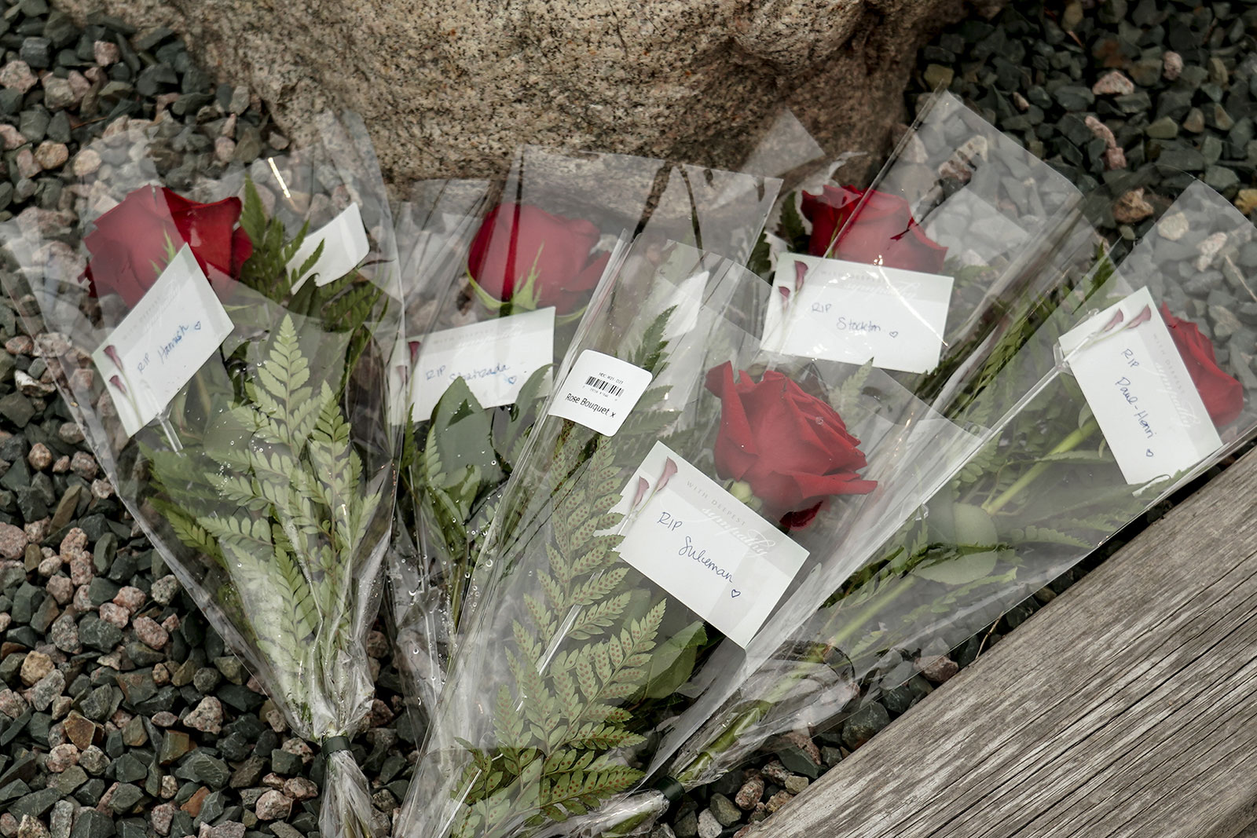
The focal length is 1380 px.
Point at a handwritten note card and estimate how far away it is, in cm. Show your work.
Position in the image: (705, 546)
Opposite edges: (632, 477), (771, 609)
Span in the image = sqrt((771 - 632)**2 + (609 - 477)**2) = 192 px
Actual span ~ 9.4 cm
Depth = focal length * actual span / span in the image = 1380 * 9.4 / 192 = 67.6 cm
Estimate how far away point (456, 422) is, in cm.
75.8
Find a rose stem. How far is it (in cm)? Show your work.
Position in the image: (789, 682)
Opposite edges: (679, 781), (913, 577)
Span in the image = sqrt((913 - 679)**2 + (781 - 577)**2) = 310 px
Actual span ~ 16.1 cm
Depth = focal length * actual span / span in the image = 1380 * 16.1 / 310 = 71.7 cm
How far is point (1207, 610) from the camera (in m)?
0.802
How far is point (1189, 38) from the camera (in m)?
1.051
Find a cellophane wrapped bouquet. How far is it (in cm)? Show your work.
Position in the image: (519, 347)
Opposite edges: (406, 682), (621, 159)
Span in the image = sqrt((621 - 406)**2 + (682 - 159)**2) = 565 px
Actual span ~ 33.9 cm
Depth = focal length * actual span / span in the image = 1380 * 33.9 / 565 = 82.8 cm
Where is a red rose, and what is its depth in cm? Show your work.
Position in the image: (783, 445)
Opposite edges: (707, 375), (861, 494)
Span in the image = sqrt((861 - 707)**2 + (494 - 375)**2) = 195 px
Actual span ~ 9.5 cm
Depth = focal length * actual span / span in the image = 1380 * 9.5 / 195 = 67.2 cm
